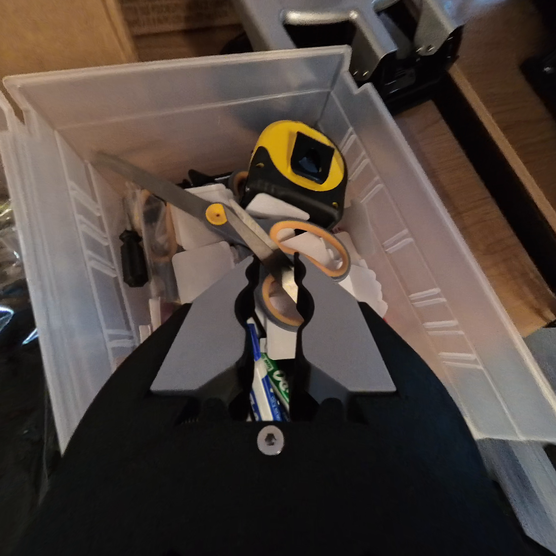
The scene depth at point (220, 355) is 73 mm.
In the depth comparison of point (244, 422) and point (427, 254), the closer one is point (244, 422).
From where the picture was taken, point (356, 406) is about 61 mm away.
From the lens, point (173, 238) is about 181 mm away.
When point (31, 80) and point (235, 324) are compared by distance to the camera, the closer is point (235, 324).
